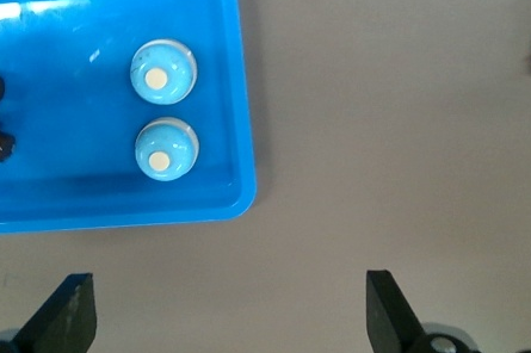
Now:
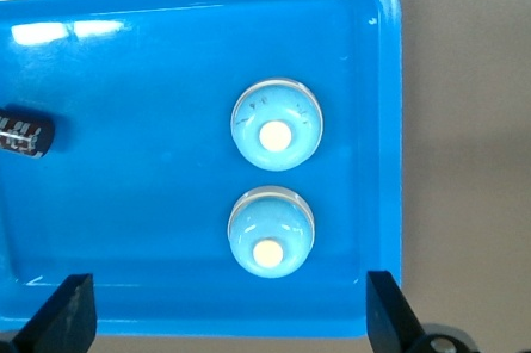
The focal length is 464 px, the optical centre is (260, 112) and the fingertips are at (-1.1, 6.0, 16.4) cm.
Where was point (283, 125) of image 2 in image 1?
[160, 71]
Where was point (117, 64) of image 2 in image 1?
[47, 34]
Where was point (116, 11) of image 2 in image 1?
out of view
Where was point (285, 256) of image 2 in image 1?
[172, 163]
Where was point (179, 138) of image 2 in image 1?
[96, 86]
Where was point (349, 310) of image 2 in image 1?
[224, 200]
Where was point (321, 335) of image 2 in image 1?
[204, 218]
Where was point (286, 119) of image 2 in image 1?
[163, 67]
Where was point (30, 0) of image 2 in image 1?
out of view
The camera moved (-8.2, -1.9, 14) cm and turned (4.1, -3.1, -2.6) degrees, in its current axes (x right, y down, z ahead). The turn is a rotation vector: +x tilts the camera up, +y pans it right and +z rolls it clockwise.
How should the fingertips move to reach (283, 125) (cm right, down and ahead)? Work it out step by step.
Match in image 1: (160, 71)
Lens distortion: small
With the camera's turn undone = (160, 71) rotated by (-4.1, 3.1, 2.6) degrees = (188, 101)
Parallax in x = 188 - 283 = -95 px
Pixels from centre = 188 - 260 = -72 px
Depth = (focal length * move right - pixels from centre * move ahead) / parallax = (464 * (-8.2) - (-72) * 14) / (-95) = (-3804.8 - (-1008)) / (-95) = -2796.8 / (-95) = 29.4 cm
Right of the camera = (x - centre x) * depth / focal length = (283 - 260) * 29.4 / 464 = 1.5 cm
Down from the camera = (y - centre y) * depth / focal length = (125 - 112) * 29.4 / 464 = 0.8 cm
Offset = (right, down, depth) - fingertips = (1.5, 0.8, 29.4) - (-1.1, 6.0, 16.4) = (2.6, -5.2, 13.0) cm
Between the fingers? no
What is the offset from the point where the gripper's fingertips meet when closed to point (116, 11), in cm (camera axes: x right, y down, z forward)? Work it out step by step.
Match in image 1: out of view, so can't triangulate
Depth by eye ~ 32.7 cm
Right of the camera = (x - centre x) * depth / focal length = (116 - 260) * 32.7 / 464 = -10.1 cm
Down from the camera = (y - centre y) * depth / focal length = (11 - 112) * 32.7 / 464 = -7.1 cm
Offset = (right, down, depth) - fingertips = (-10.1, -7.1, 32.7) - (-1.1, 6.0, 16.4) = (-9.0, -13.1, 16.3) cm
Between the fingers? no
